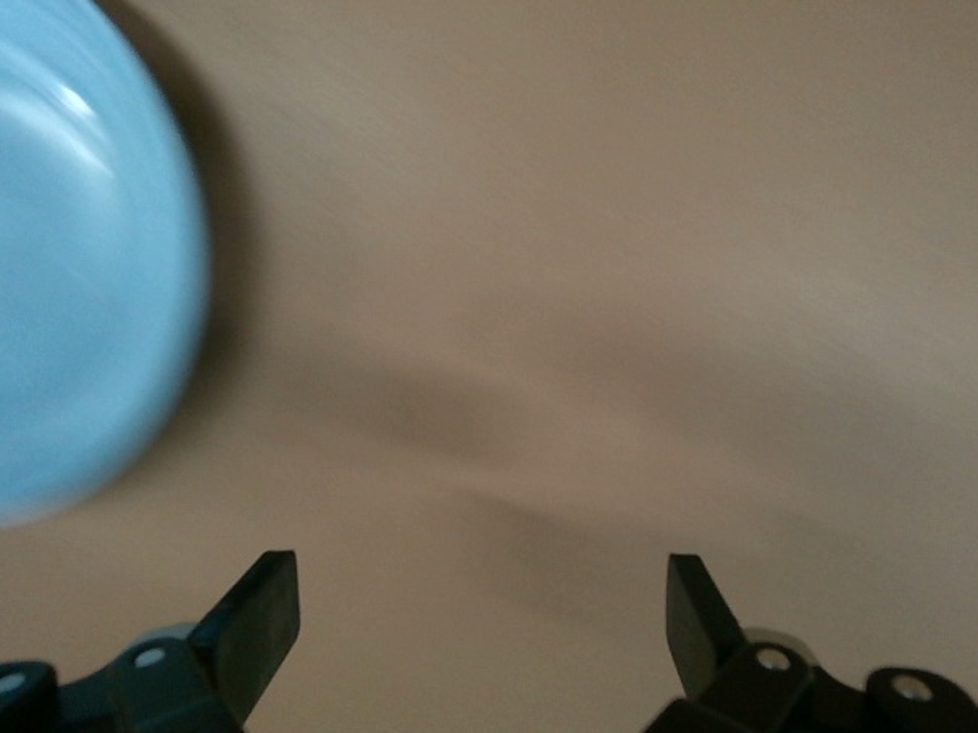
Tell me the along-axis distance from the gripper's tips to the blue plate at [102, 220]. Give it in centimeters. about 5.8 centimeters
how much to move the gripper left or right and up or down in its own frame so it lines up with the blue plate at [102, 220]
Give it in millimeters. left: 134 millimeters; up: 103 millimeters
